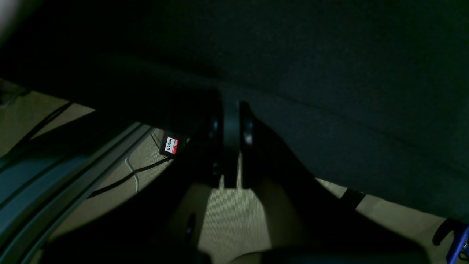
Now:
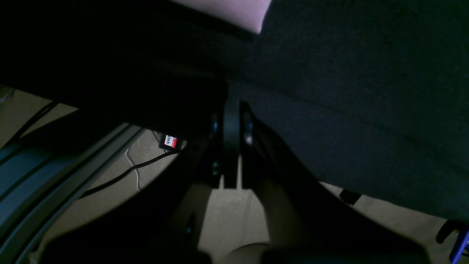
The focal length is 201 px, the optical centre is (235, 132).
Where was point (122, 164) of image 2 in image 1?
[122, 170]
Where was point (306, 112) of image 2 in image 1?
[302, 113]
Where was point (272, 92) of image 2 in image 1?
[271, 95]
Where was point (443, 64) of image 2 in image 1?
[424, 69]
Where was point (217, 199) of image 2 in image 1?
[216, 206]
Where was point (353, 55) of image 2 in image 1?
[342, 62]
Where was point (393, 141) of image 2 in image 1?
[383, 140]
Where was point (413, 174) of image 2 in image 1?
[403, 171]
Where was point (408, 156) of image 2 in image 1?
[397, 154]
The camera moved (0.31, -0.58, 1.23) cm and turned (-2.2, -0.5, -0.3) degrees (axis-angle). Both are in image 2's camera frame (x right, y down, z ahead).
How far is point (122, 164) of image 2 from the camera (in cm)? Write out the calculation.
Match in image 1: (122, 170)
Lens distortion: small
Corrected for the turn = (122, 170) rotated by (2.2, 0.5, 0.3) degrees = (125, 161)
Disparity in x = 125 − 122 = 3 px, too small to triangulate
Depth by eye ≈ 101.0 cm
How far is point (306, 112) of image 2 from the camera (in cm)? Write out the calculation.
Match in image 1: (302, 113)
Lens distortion: small
Corrected for the turn = (302, 113) rotated by (2.2, 0.5, 0.3) degrees = (304, 105)
Disparity in y = 105 − 112 = -7 px, too small to triangulate
Depth by eye ≈ 13.9 cm
